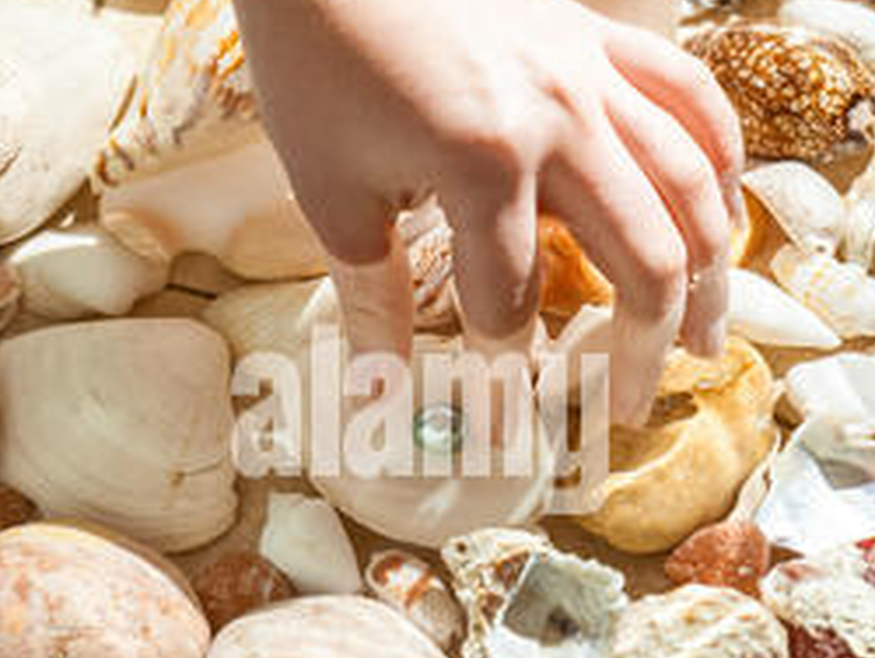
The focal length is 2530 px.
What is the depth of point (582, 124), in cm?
59.6
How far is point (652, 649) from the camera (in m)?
0.66
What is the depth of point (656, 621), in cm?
66.7
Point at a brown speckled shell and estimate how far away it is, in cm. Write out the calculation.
Pixel: (792, 89)
Edges: (694, 36), (873, 131)
Apparent span = √((873 - 694)² + (131 - 36)²) = 203 px
Real span ≈ 6.0 cm
Distance from the camera = focal length · real span / apparent span = 2530 · 6.0 / 203 = 74.8 cm
